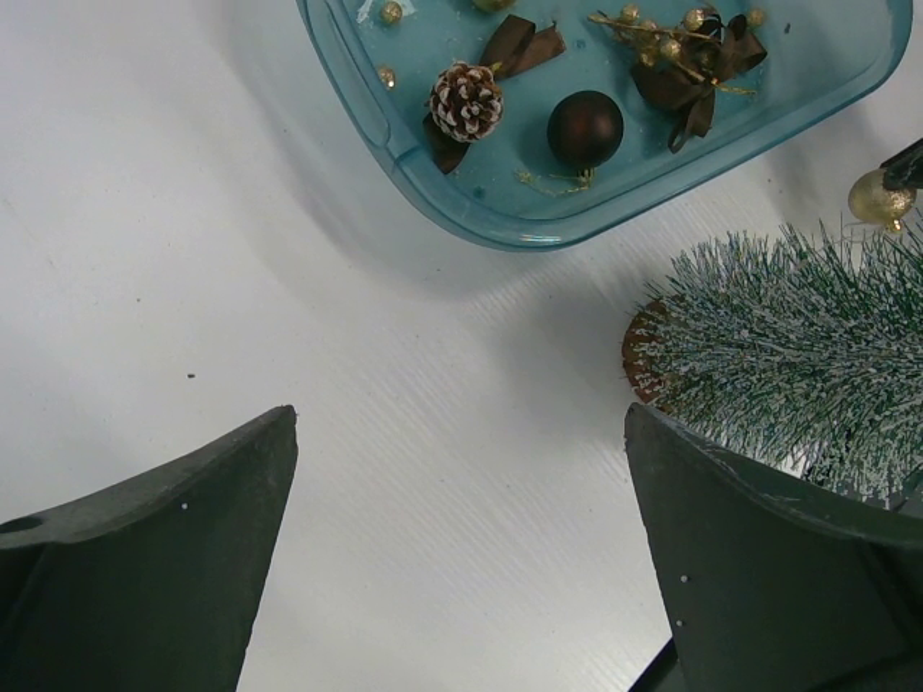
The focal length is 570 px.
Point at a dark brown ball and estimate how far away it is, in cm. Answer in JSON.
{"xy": [584, 123], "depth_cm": 34.1}
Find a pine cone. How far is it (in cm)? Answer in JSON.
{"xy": [466, 97], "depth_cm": 33.0}
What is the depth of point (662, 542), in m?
0.122
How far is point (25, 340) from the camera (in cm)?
29.5
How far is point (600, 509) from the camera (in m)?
0.368
